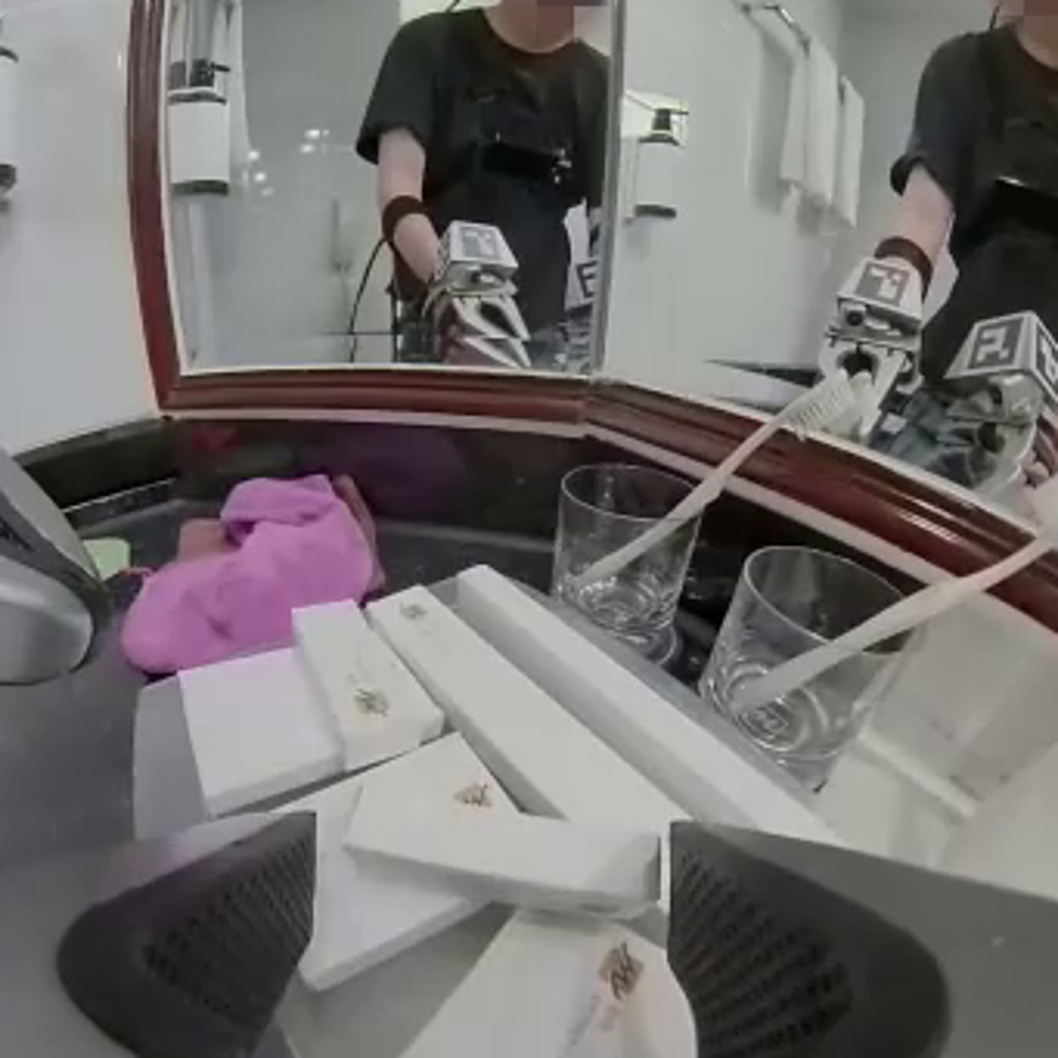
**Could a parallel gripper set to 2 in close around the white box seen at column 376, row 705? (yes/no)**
yes

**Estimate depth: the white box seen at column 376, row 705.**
14.4 cm

